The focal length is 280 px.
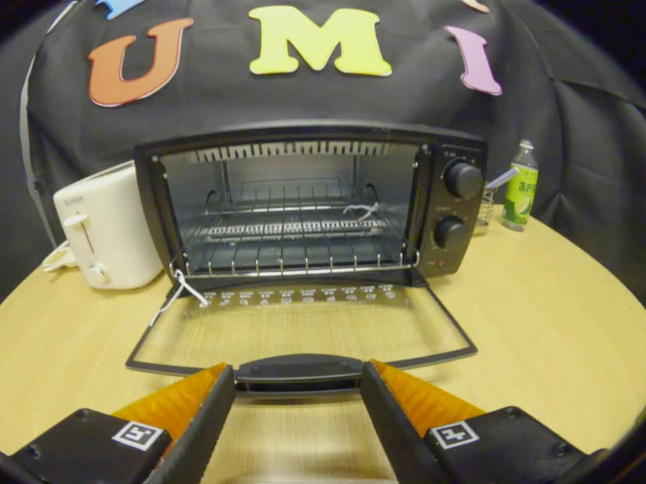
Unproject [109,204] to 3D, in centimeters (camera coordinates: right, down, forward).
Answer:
(-21.5, -5.1, 22.0)

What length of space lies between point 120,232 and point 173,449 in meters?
0.26

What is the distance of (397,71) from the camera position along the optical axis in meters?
0.54

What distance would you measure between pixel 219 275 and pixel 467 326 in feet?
0.81

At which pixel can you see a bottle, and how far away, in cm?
(520, 186), 41.3 cm

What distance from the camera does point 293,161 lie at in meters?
0.41

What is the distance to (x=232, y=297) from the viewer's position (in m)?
0.27

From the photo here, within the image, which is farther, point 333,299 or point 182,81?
point 182,81

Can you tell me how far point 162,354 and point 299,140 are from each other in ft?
0.77

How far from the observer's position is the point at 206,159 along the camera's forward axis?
0.20 metres

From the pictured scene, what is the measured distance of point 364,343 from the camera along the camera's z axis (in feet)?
0.70

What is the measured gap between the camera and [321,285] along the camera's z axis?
11.50 inches

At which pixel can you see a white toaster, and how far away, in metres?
(109, 228), 0.228 metres

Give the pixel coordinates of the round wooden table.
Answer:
[555, 333]

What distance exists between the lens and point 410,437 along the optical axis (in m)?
0.07

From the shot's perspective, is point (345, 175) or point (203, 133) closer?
point (203, 133)

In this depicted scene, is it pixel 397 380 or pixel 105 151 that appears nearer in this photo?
pixel 397 380

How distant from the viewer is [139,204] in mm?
246

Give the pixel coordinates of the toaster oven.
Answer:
(310,203)

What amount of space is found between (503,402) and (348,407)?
12.7 cm

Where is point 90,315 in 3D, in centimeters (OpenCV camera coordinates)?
(-26.7, 8.9, 22.4)
